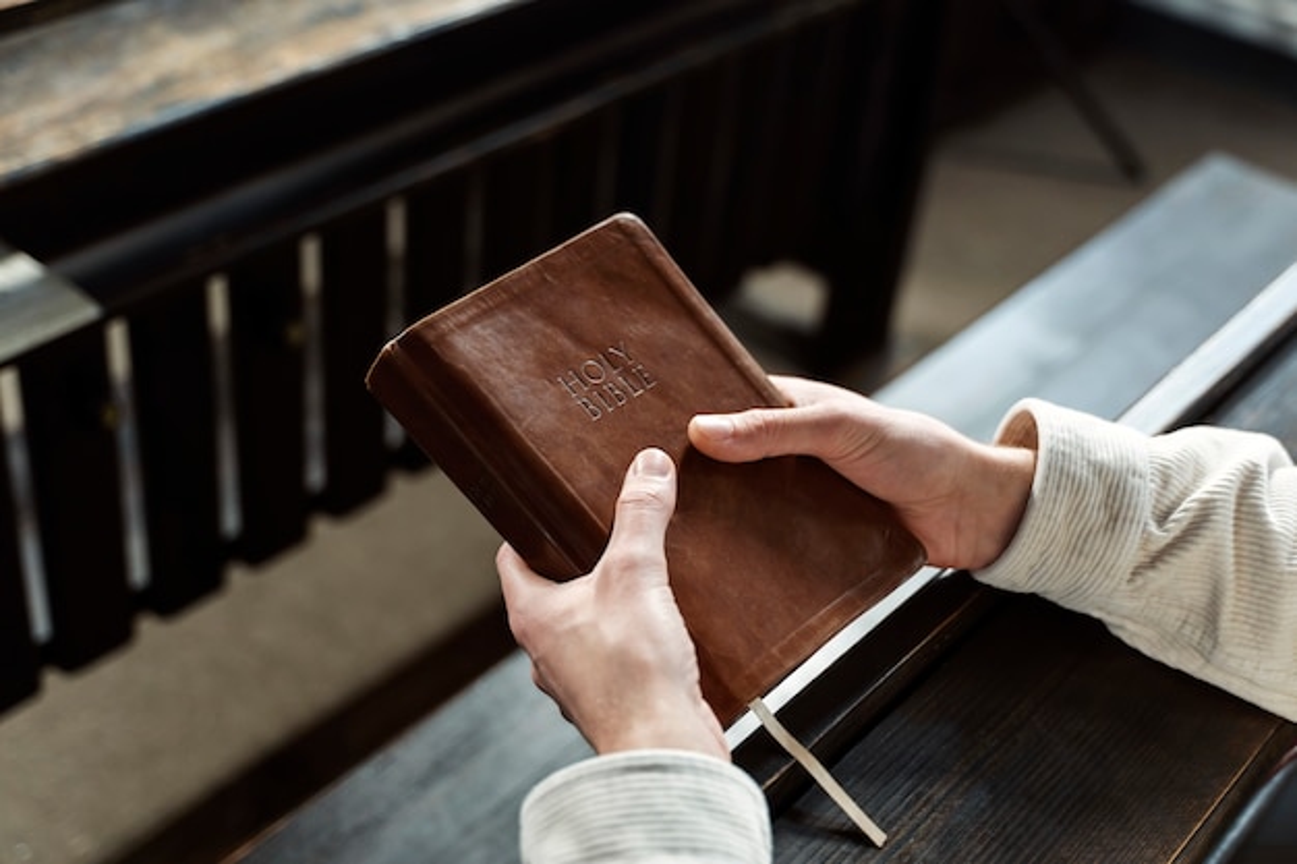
- Any idea how wide the leather book cover at pixel [620, 396] is (metres)? A rough figure will do.
- ~0.12 metres.
- What would the leather book cover at pixel [620, 396] measure tip to tip (metres)? A rough figure will do.
- ~0.20 metres.
- Work out how far the ribbed sweater cuff at pixel [1074, 506] is from the camera's viewpoint. Answer in metres. A rough figure will do.
- ~1.06 metres.
- Am I right that the white bookmark ribbon at pixel [817, 771] is wider than 0.02 metres?
- No.
